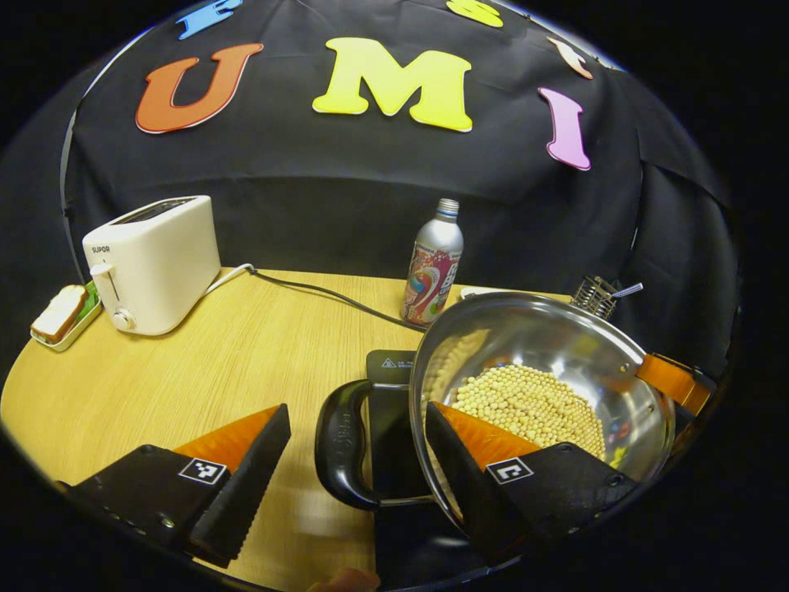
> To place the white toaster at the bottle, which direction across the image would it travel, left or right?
Right
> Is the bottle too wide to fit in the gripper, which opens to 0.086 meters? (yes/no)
No
